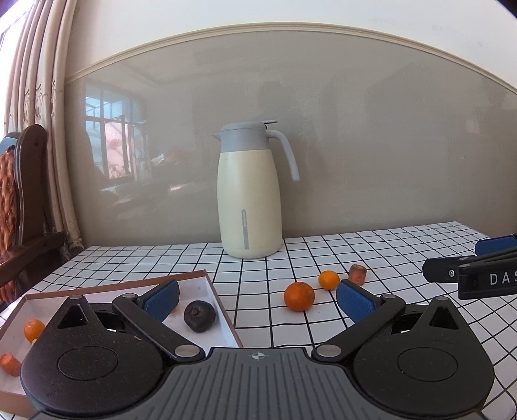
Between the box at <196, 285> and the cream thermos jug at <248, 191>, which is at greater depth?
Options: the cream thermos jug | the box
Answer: the cream thermos jug
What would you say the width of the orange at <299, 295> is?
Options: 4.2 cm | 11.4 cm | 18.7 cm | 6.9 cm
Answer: 4.2 cm
